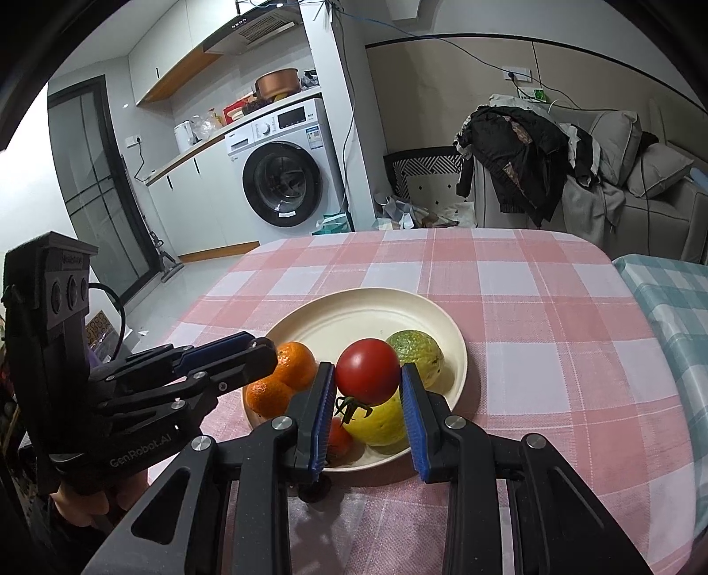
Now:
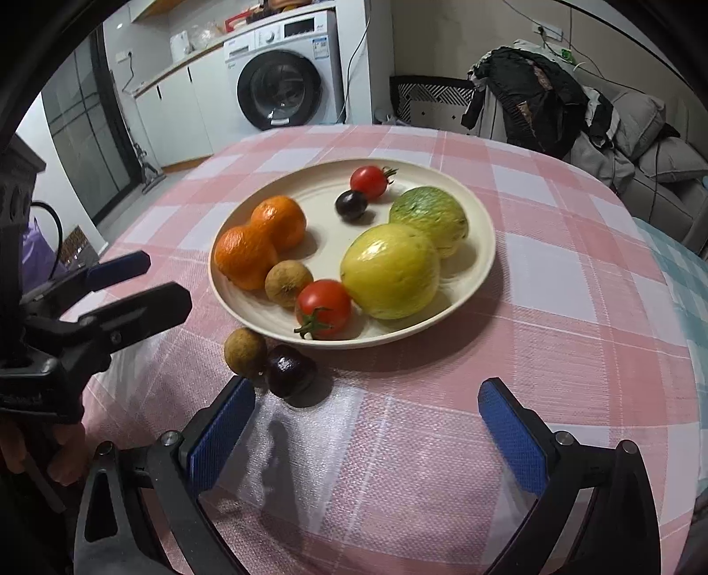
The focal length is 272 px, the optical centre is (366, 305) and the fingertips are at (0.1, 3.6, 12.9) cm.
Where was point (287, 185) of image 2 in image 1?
[297, 319]
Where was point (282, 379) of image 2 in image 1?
[308, 489]
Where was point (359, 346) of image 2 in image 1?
[360, 469]
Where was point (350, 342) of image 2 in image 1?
[353, 468]
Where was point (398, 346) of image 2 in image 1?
[390, 463]
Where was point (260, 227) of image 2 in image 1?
[279, 374]
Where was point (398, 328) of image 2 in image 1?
[386, 455]
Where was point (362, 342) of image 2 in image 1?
[362, 468]
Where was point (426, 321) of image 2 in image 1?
[406, 450]
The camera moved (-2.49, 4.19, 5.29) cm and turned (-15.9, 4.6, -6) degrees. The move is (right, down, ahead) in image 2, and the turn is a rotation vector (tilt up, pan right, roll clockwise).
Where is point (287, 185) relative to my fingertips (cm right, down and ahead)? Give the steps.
Match in image 1: (297, 319)
Lens distortion: too large to triangulate
Depth by eye ≈ 23.3 cm
Right of the camera ≈ -7.5 cm
Down from the camera ≈ -11.5 cm
Offset = (right, down, depth) − fingertips = (-7.5, -11.5, 23.3) − (0.1, 3.6, 12.9) = (-7.6, -15.1, 10.4) cm
Would the fingertips close on that exact spot? no
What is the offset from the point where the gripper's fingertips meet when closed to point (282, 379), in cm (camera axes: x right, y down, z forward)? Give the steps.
Match in image 1: (308, 489)
Lens distortion: too large to triangulate
Depth by eye ≈ 12.9 cm
Right of the camera ≈ -4.2 cm
Down from the camera ≈ 3.7 cm
Offset = (right, down, depth) − fingertips = (-4.2, 3.7, 12.9) − (0.1, 3.6, 12.9) = (-4.3, 0.1, 0.0) cm
Would the fingertips close on that exact spot? maybe
